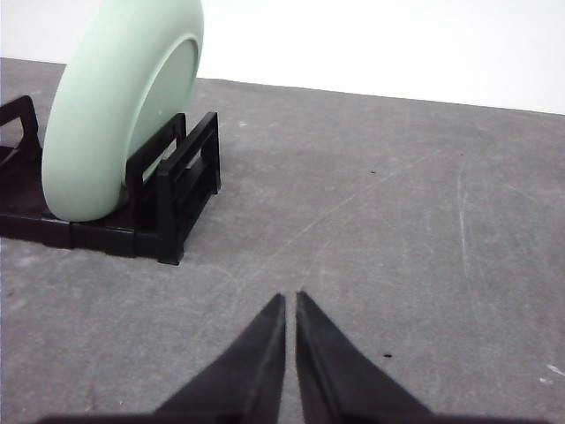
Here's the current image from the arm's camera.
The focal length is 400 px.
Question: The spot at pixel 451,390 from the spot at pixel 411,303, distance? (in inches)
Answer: About 2.6 in

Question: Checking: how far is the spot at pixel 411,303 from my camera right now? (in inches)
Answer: About 11.1 in

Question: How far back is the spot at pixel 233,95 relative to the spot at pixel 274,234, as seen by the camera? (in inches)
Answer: About 11.1 in

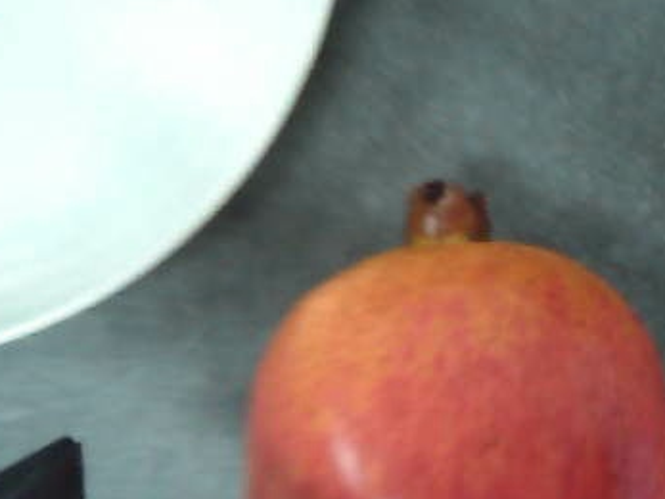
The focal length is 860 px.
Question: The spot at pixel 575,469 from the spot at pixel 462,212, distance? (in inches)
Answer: About 2.0 in

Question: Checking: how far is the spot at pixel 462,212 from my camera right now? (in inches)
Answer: About 6.0 in

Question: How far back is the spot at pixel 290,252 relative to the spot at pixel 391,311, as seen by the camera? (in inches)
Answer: About 2.7 in

